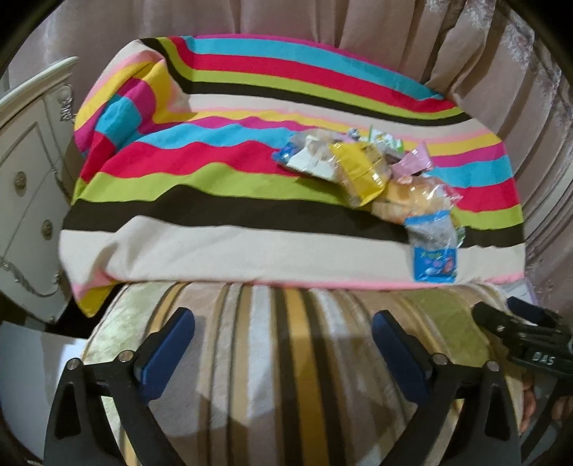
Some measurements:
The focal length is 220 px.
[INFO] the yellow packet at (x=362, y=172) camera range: 0.187 m
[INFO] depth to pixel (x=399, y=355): 0.075 m
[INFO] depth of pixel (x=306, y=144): 0.237 m
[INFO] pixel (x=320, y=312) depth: 0.134 m
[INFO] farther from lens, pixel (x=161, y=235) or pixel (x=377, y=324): pixel (x=161, y=235)
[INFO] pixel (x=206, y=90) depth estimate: 0.390 m
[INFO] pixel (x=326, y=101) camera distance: 0.451 m
